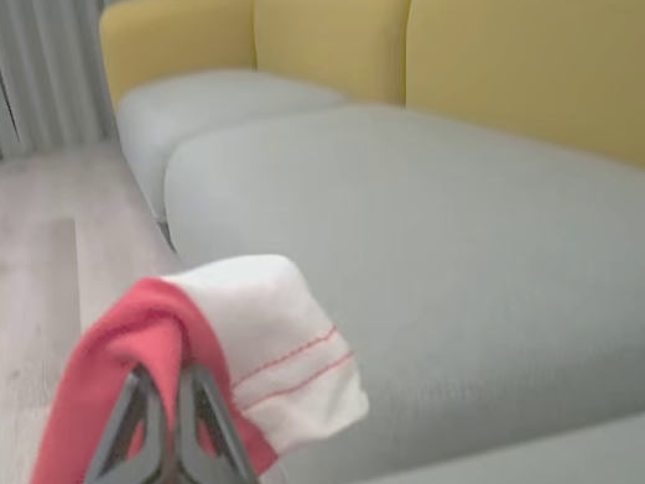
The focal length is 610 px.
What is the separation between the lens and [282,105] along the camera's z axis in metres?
1.634

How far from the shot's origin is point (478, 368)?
0.534 meters

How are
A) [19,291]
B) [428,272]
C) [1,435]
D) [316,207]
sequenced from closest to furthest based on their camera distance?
1. [428,272]
2. [316,207]
3. [1,435]
4. [19,291]

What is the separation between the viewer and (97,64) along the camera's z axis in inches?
129.47

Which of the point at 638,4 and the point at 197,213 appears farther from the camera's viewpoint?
the point at 197,213

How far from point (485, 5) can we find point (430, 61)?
0.215 m

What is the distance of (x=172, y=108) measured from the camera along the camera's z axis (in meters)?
1.805

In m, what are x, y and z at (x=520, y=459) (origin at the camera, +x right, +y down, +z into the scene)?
(0.116, 0.130, 0.377)

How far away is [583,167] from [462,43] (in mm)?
534

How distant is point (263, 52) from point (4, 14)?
1530mm

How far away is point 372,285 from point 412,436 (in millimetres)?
175

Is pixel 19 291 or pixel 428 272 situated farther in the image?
pixel 19 291

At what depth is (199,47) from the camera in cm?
263.0

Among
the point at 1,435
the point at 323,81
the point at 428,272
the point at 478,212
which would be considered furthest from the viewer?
the point at 323,81

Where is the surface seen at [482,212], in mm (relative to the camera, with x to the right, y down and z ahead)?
(177, -30, 768)

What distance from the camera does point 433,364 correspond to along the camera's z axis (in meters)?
0.536

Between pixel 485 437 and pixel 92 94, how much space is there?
3282 millimetres

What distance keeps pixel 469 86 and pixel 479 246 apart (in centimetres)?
77.6

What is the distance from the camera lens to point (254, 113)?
1582 mm

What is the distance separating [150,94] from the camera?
218.4 centimetres

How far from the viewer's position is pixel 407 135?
118.2 cm

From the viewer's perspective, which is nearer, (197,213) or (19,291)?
(197,213)

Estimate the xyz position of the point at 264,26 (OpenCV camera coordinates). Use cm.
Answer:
(-23.4, -82.8, 249.8)
